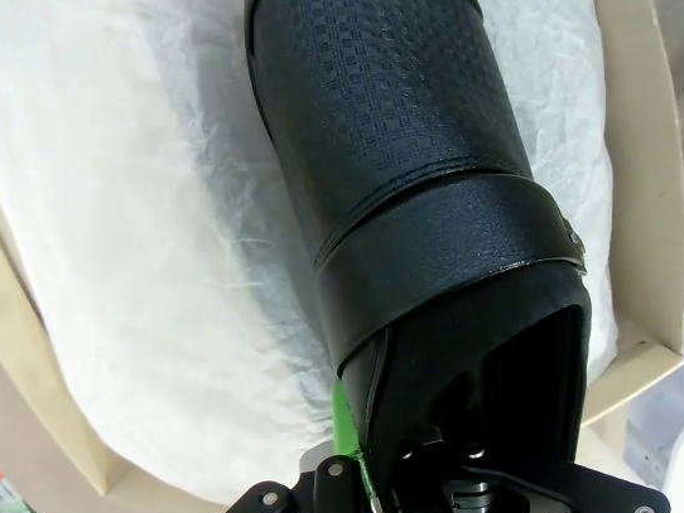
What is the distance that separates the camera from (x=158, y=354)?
0.210m

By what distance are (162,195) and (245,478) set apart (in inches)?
6.24

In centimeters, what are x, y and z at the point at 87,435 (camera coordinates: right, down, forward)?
(-19.6, 14.0, 29.9)

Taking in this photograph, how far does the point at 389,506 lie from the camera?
0.309 feet

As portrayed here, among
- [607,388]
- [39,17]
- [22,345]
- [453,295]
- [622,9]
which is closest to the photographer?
[453,295]

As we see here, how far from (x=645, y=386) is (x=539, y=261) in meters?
0.202

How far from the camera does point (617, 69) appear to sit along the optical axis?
199 millimetres

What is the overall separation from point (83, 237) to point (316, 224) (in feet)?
0.488

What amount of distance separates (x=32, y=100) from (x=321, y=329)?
0.171m

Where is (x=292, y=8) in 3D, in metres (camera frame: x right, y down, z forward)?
(-0.012, -0.062, 0.103)

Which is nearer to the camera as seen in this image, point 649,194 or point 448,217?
point 448,217

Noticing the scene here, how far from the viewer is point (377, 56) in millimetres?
99

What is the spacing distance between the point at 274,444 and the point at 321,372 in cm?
5.1

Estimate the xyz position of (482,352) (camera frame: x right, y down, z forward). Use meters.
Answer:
(0.027, 0.018, 0.085)

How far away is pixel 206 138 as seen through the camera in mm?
148

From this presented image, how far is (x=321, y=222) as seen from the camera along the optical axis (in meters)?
0.107

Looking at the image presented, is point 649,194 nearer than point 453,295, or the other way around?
point 453,295

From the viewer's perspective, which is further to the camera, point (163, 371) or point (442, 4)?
point (163, 371)

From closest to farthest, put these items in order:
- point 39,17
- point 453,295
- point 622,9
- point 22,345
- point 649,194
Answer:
point 453,295
point 39,17
point 622,9
point 649,194
point 22,345

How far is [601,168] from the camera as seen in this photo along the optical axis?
8.09 inches

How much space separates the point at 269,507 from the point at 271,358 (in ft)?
0.283

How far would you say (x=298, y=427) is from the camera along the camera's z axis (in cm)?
19.1

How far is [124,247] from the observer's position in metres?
0.189
